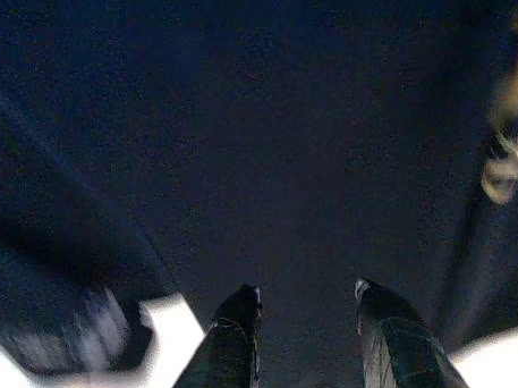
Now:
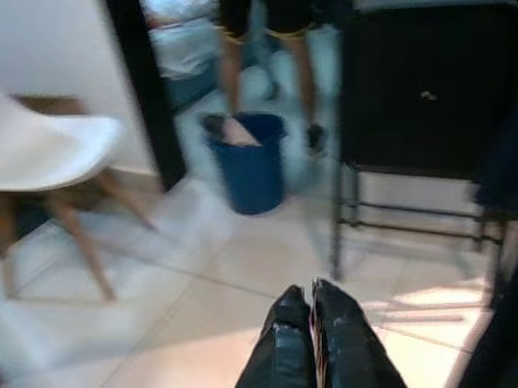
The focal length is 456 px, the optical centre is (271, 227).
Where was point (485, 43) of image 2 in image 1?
out of view
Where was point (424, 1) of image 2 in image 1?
out of view
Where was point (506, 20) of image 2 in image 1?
out of view
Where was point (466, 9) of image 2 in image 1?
out of view
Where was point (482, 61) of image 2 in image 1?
out of view
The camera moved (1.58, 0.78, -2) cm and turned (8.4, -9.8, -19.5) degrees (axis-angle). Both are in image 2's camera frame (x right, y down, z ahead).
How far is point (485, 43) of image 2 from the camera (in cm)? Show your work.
Same point in image 1: out of view, so can't triangulate
Depth by eye ~ 89.6 cm
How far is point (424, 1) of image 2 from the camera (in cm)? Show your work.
Same point in image 1: out of view, so can't triangulate
Depth by eye ~ 90.0 cm
